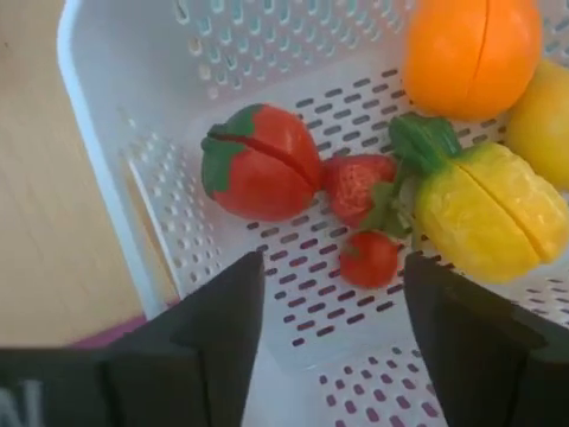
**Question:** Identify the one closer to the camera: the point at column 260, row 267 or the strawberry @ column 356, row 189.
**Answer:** point at column 260, row 267

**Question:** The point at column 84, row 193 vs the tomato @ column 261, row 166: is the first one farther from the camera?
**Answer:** yes

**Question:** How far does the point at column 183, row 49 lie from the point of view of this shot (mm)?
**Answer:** 127

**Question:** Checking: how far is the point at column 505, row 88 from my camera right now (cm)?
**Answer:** 13.9

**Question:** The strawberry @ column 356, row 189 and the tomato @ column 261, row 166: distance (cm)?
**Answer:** 3.8

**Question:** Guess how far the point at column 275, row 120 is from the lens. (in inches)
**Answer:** 5.3

